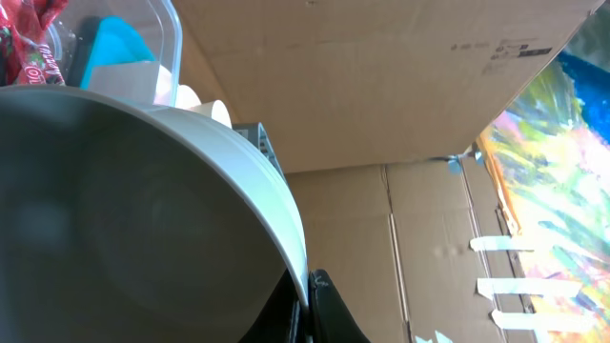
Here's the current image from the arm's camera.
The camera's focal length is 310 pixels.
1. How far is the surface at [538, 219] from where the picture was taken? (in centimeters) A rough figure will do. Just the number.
114
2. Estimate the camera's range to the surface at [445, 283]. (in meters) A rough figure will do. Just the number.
1.11
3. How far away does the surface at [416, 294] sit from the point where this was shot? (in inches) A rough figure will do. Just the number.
44
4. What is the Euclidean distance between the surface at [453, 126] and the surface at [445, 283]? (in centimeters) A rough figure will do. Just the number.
57
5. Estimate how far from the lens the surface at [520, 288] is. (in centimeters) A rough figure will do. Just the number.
108
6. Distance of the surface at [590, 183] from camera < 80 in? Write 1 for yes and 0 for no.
1
